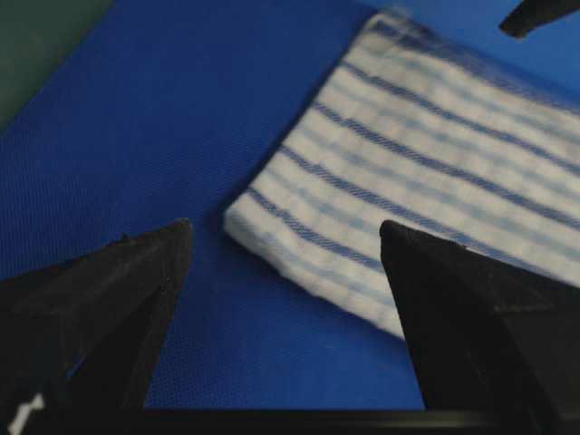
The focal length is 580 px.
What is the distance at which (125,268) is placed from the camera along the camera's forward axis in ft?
0.386

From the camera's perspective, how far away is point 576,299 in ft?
0.321

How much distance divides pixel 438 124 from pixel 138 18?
149mm

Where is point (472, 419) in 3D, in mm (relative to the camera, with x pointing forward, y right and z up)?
(96, 32, -34)

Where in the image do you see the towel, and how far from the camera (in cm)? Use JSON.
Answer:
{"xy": [426, 173], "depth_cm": 24.2}

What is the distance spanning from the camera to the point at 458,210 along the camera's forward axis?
23.6 centimetres

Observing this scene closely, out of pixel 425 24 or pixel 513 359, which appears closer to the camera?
pixel 513 359

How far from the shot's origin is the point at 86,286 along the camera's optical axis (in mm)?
106

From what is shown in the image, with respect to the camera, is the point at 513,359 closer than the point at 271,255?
Yes

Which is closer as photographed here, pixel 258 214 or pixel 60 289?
pixel 60 289

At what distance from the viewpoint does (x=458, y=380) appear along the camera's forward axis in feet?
0.410

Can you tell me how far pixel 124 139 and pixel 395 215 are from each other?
0.119 meters

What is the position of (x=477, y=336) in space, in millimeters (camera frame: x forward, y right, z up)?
(97, 33, -21)

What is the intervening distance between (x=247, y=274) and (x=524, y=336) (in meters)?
0.145

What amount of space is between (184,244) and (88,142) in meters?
0.113

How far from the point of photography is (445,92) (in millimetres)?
259

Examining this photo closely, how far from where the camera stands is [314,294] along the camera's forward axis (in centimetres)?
21.9

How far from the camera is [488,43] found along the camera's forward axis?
272 millimetres
